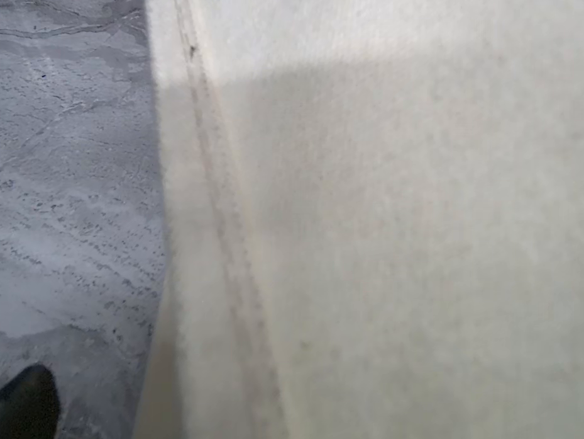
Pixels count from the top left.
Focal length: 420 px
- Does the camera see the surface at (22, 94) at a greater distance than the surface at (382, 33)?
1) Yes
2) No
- 1
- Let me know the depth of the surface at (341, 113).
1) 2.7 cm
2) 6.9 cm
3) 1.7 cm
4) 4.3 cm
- 2
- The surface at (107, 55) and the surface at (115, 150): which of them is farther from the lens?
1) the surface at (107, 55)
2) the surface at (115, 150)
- 1
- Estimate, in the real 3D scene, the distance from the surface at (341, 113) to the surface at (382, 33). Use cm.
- 1.6 cm
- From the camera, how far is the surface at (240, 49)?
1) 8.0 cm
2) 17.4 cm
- 1
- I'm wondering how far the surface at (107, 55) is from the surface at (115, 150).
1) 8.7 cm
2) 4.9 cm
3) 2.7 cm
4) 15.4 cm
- 1
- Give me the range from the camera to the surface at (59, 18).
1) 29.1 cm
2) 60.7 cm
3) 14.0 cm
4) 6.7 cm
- 1
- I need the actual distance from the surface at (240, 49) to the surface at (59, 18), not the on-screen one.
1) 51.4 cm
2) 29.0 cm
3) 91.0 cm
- 2
